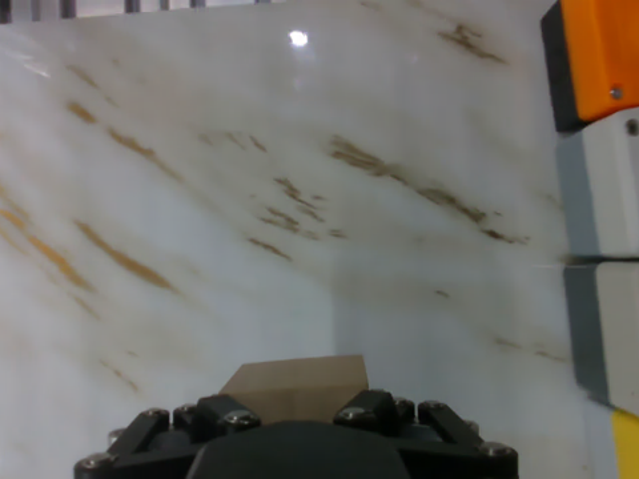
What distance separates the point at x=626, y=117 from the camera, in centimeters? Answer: 28.9 centimeters
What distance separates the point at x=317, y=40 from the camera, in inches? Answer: 14.3 inches
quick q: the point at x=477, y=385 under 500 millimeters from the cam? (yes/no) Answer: Yes
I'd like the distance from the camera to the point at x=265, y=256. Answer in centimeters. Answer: 35.8 centimeters
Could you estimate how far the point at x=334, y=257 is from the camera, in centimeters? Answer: 35.8 centimeters
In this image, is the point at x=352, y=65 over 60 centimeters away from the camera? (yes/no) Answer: No
